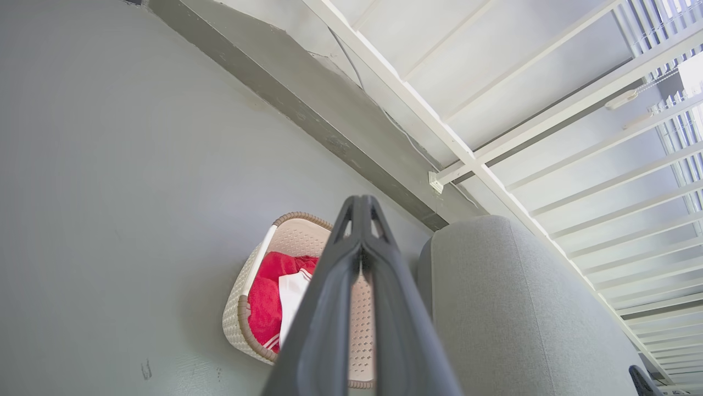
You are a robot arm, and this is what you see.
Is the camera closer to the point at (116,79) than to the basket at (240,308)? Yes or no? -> no
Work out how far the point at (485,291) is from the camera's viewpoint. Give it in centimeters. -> 56.0 cm
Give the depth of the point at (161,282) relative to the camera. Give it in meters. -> 0.406 m
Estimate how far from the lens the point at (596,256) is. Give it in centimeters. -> 113.6 cm
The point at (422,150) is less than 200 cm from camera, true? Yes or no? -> yes
